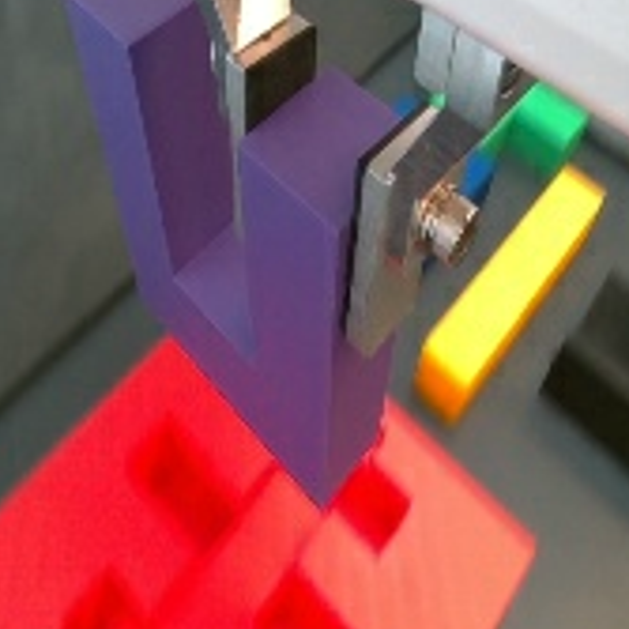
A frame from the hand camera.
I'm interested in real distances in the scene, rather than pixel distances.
(1) I want to know how far the spot at (122, 9) is from the spot at (220, 190).
Solution: 5.5 cm
(2) How far would I have to move to get from the spot at (600, 84) to the spot at (514, 408) in a straight line?
Solution: 39.1 cm
(3) Give me the range from the camera to the spot at (337, 446).
Solution: 17.5 cm
(4) What's the depth of the spot at (220, 190) in this frame?
Solution: 20.2 cm
(5) Say the depth of the spot at (318, 216).
Solution: 12.2 cm
(6) How far does the spot at (363, 329) lie from the point of view of this shot?
Solution: 13.2 cm
